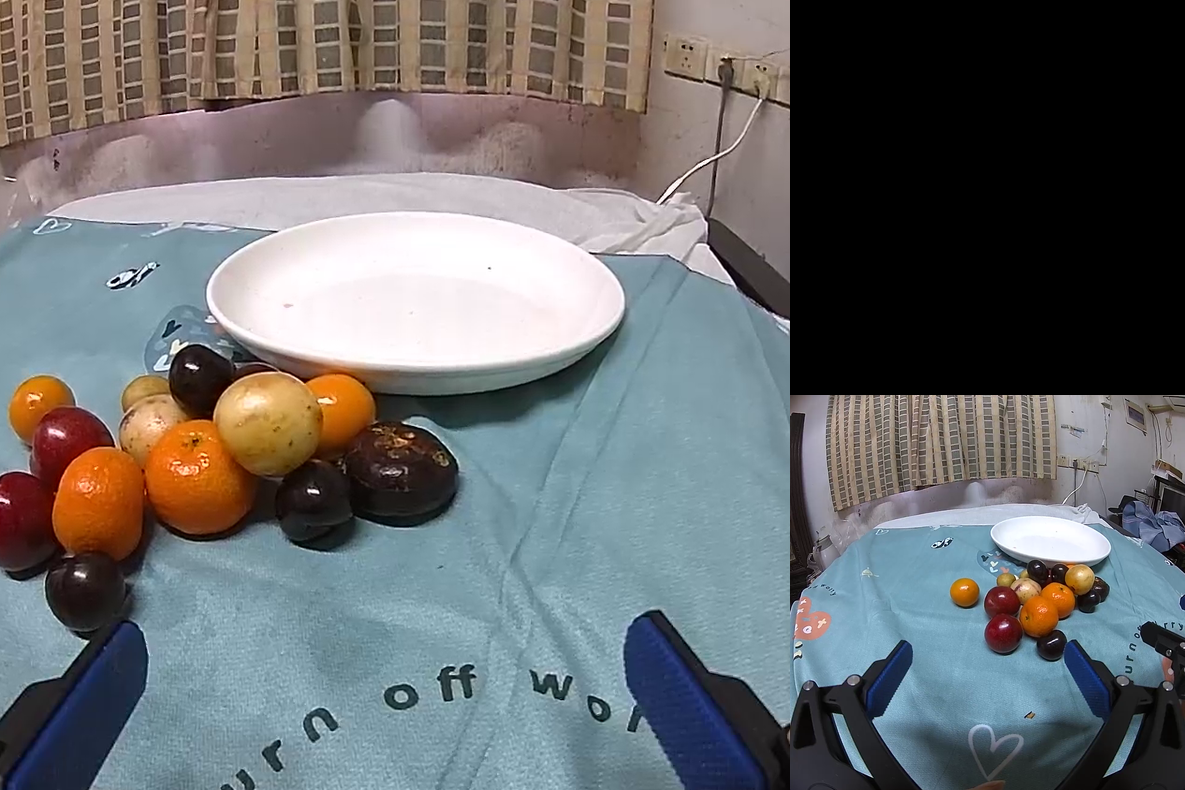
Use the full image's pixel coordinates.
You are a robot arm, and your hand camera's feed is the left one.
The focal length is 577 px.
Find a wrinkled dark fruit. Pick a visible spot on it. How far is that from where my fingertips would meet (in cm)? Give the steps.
Where the fingertips would meet: at (393, 614), depth ≈ 12.9 cm
Wrinkled dark fruit: at (401, 469), depth ≈ 22.0 cm
Ahead = object depth − fingertip depth = 22.0 − 12.9 = 9.1 cm
Right of the fingertips ≈ 0.4 cm
Down from the fingertips ≈ -3.1 cm
Distance = √(ahead² + right² + down²) = √(9.1² + 0.4² + (-3.1)²) = 9.6 cm
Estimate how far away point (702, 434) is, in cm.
23.6
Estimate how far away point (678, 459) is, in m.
0.228
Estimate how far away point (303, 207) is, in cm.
58.4
